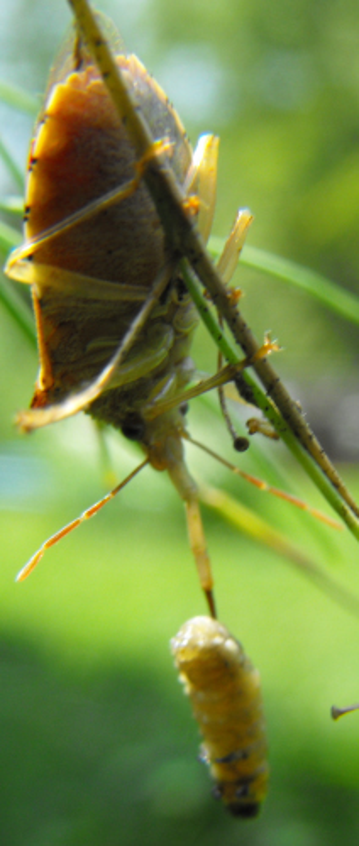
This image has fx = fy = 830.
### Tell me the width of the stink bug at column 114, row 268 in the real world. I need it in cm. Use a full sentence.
From the image, the width of the stink bug at column 114, row 268 is estimated at 0.7 cm.

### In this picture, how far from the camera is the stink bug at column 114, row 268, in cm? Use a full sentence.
The stink bug at column 114, row 268 sits 2.4 cm from the camera.

